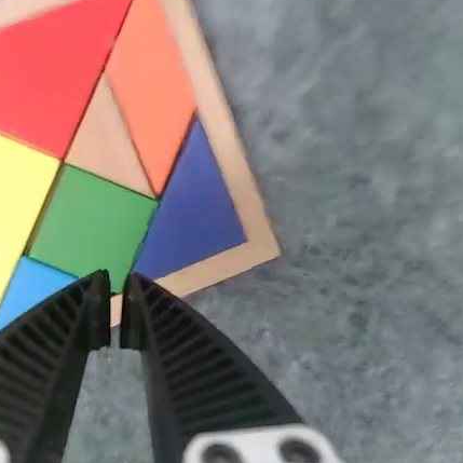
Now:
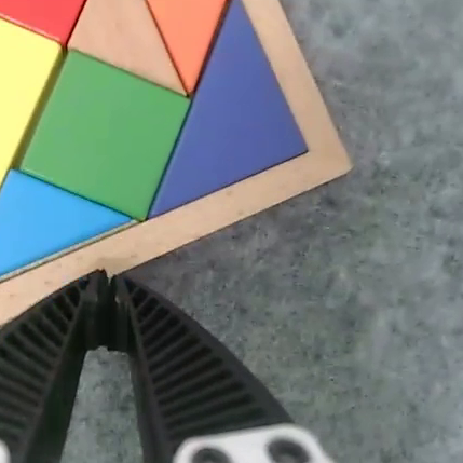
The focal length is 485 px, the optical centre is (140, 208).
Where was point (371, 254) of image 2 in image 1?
[296, 312]
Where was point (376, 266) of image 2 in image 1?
[297, 321]
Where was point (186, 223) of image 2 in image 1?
hidden
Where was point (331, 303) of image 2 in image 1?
[259, 349]
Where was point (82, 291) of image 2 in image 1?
on the gripper
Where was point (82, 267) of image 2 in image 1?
hidden
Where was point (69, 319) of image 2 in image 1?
on the gripper
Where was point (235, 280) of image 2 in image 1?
hidden
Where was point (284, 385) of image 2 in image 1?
hidden
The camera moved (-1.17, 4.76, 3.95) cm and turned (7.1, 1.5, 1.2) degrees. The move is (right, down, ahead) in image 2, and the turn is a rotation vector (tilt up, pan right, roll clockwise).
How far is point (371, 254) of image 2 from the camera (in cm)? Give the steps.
Same point in image 1: (296, 312)
Lens distortion: small
Without the rotation = (296, 312) rotated by (-7.1, -1.5, -1.2) degrees = (290, 372)
Parallax in y = 372 - 254 = 118 px
Pixels from centre = 372 - 208 = 164 px
Depth = (focal length * move down - pixels from centre * move ahead) / parallax = (485 * 4.76 - 164 * 3.95) / 118 = (2308.6 - 647.8) / 118 = 1660.8 / 118 = 14.1 cm
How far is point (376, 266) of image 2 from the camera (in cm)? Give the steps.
Same point in image 1: (297, 321)
Lens distortion: small
Without the rotation = (297, 321) rotated by (-7.1, -1.5, -1.2) degrees = (292, 382)
Parallax in y = 382 - 266 = 116 px
Pixels from centre = 382 - 208 = 174 px
Depth = (focal length * move down - pixels from centre * move ahead) / parallax = (485 * 4.76 - 174 * 3.95) / 116 = (2308.6 - 687.3) / 116 = 1621.3 / 116 = 14.0 cm
